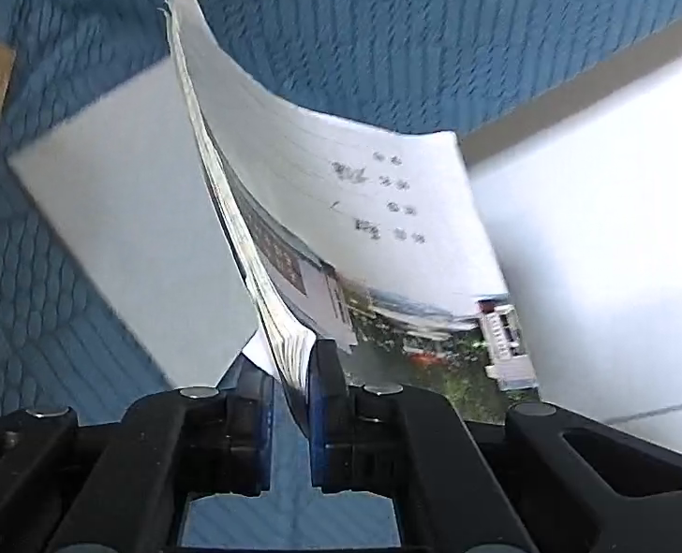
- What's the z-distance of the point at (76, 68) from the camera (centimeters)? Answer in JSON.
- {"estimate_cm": 38.1}
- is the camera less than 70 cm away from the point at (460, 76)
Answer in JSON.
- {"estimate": true}
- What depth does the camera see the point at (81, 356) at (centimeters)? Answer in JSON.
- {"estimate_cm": 33.7}
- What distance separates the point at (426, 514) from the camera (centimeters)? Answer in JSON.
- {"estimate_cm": 7.3}
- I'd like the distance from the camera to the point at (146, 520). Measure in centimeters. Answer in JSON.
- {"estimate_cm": 6.9}
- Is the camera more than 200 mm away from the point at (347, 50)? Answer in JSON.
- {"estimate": true}
